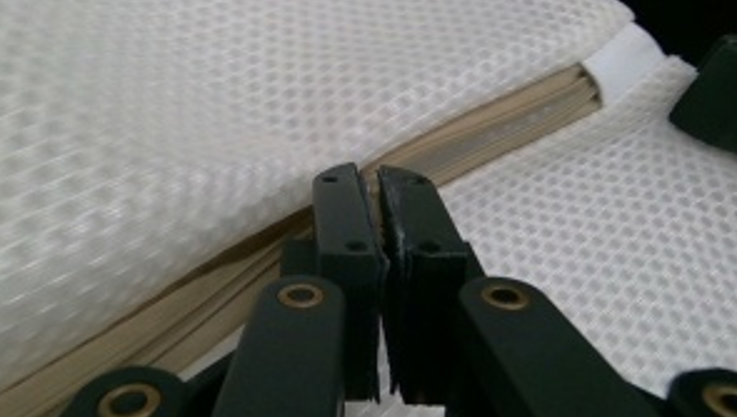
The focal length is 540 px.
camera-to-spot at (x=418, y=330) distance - 8 centimeters
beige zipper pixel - (x=198, y=300)
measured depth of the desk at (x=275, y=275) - not visible
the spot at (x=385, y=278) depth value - 9 centimeters
